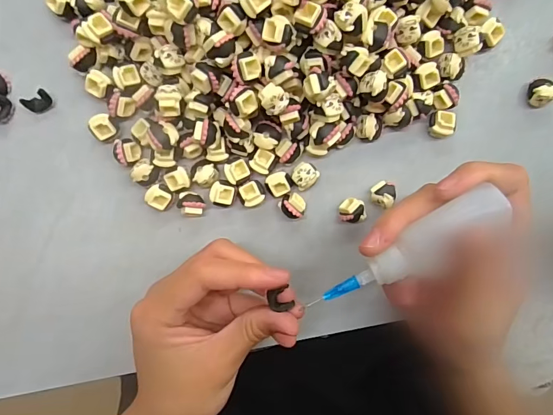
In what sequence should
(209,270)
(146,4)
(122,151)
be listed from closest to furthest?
(209,270) → (146,4) → (122,151)

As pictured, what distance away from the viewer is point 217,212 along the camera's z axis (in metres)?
0.262

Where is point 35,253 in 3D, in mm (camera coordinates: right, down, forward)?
(-154, 30, 270)

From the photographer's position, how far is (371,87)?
21.6 centimetres

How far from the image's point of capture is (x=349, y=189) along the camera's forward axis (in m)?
0.258

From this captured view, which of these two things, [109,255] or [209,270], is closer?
[209,270]

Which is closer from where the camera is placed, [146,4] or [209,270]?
[209,270]

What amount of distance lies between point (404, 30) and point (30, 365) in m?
0.320

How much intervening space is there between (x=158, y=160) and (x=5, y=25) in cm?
12.3

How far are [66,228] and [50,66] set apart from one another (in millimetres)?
100

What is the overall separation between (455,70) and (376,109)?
0.170 ft

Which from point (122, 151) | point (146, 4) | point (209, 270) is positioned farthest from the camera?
point (122, 151)

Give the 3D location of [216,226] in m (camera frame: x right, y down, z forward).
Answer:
(-0.038, 0.012, 0.263)

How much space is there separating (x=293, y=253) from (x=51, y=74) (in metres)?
0.185

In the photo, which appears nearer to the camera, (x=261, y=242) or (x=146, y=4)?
(x=146, y=4)

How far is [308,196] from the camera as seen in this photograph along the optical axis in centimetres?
26.2

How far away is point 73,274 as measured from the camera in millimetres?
273

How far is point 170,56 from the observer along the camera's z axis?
0.227m

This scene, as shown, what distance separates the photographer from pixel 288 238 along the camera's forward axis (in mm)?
265

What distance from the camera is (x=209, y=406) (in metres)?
0.218

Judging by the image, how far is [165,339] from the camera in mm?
210

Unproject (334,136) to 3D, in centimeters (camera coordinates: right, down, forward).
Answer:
(3.4, -4.1, 22.9)

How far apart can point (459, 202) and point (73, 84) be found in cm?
23.2
